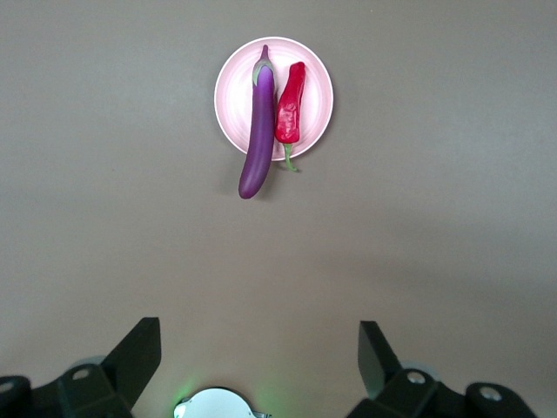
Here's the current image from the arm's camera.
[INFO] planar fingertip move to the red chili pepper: Right by 20 mm; up by 159 mm.
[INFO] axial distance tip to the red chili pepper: 392 mm.
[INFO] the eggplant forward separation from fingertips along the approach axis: 384 mm.
